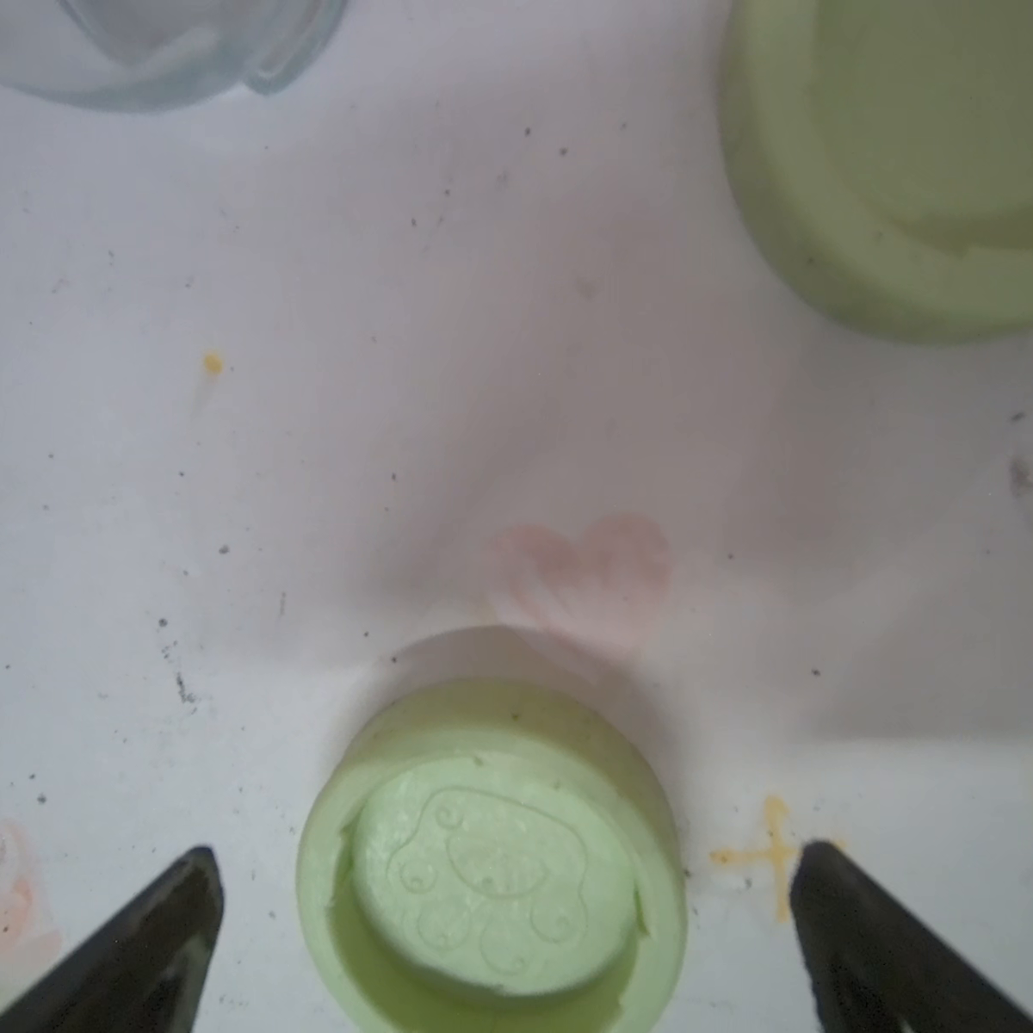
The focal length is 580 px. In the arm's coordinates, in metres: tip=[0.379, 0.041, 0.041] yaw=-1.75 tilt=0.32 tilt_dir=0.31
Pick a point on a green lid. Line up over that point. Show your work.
Green lid: at (490, 869)
Where the gripper would land: (526, 793)
Error right in the picture ≈ -0.008 m
Error up in the picture ≈ -0.020 m
Picture right, in the arm's axes = (cos(yaw), sin(yaw)) = (cos(-1.75), sin(-1.75)) = (-0.178, -0.984)
Picture up, in the arm's axes = (-sin(yaw), cos(yaw)) = (0.984, -0.178)
Move = error right × picture right + error up × picture up = -0.008 × (-0.178, -0.984) + (-0.020) × (0.984, -0.178) = (-0.018, 0.011) m
Target = tip + move = (0.379, 0.041) + (-0.018, 0.011) = (0.361, 0.052) m
Length of the move = √((-0.018)² + 0.011²) = 0.021 m
Lined up before moving (within 0.02 m)? 0.021 ≥ 0.02, so no
